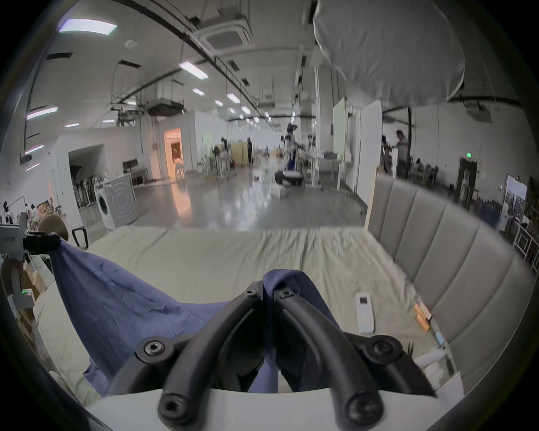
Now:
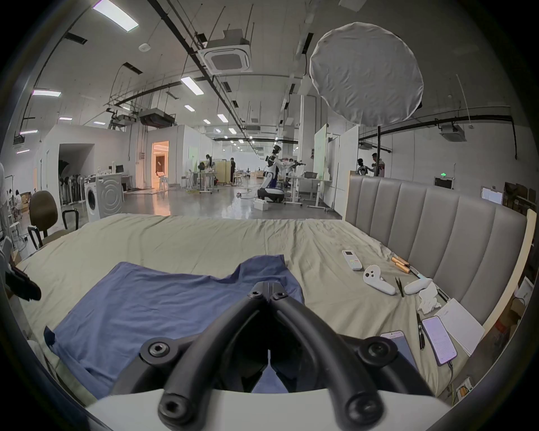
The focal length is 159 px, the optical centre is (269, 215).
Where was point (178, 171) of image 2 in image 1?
[193, 157]
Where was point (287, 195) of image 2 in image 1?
[307, 176]
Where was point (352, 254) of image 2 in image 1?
[367, 304]
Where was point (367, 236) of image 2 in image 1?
[392, 261]
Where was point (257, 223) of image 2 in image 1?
[261, 239]
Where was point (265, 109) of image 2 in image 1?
[278, 84]
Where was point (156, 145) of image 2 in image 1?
[169, 133]
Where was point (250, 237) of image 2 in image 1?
[246, 268]
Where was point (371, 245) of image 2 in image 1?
[394, 281]
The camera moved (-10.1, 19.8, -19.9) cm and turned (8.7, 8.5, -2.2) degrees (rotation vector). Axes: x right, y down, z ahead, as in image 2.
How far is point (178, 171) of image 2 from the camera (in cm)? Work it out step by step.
Match in image 1: (193, 157)
Lens distortion: too large to triangulate
Depth ≈ 624.9 cm
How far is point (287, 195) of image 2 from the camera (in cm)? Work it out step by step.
Match in image 1: (307, 176)
Lens distortion: small
Without the rotation = (307, 176) rotated by (-8.7, -8.5, 2.2) degrees = (283, 202)
Parallax in y = 202 − 195 = 7 px, too small to triangulate
Depth ≈ 491.0 cm
